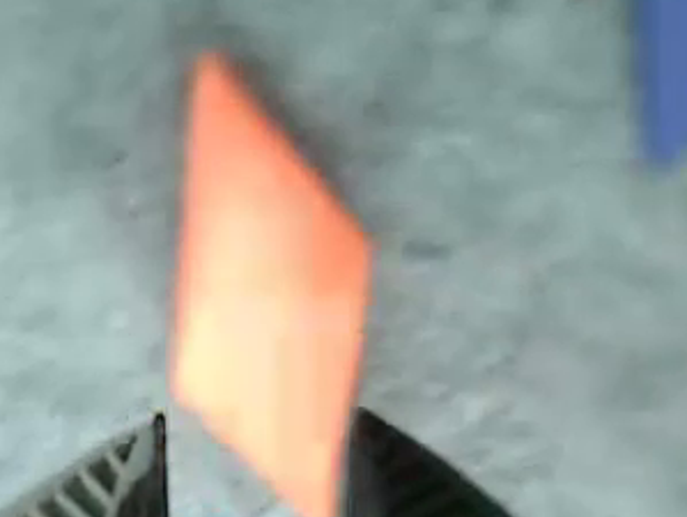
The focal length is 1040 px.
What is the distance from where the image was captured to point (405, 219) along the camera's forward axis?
0.484ft

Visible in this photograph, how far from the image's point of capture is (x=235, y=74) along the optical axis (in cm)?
13.5

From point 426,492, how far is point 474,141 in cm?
5.4

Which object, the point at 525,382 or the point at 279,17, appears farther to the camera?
the point at 525,382

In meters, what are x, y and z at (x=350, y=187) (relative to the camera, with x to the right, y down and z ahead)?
(0.001, -0.010, 0.144)

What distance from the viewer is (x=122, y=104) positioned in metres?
0.135

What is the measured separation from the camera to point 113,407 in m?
0.155

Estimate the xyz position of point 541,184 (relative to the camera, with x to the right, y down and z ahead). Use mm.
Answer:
(28, -10, 148)

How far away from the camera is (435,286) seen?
6.02 inches

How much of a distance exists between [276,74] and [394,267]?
34 mm

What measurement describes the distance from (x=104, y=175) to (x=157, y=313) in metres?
0.023

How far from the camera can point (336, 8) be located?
0.437 ft

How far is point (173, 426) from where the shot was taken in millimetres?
158

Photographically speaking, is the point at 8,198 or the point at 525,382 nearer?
the point at 8,198

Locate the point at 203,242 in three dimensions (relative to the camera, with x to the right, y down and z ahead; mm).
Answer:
(-18, -2, 133)

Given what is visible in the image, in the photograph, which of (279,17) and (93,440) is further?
(93,440)

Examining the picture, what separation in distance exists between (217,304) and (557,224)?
51 mm

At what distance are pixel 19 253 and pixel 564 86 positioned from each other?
0.255 feet

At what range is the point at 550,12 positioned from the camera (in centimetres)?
13.7

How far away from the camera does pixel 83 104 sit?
0.134m
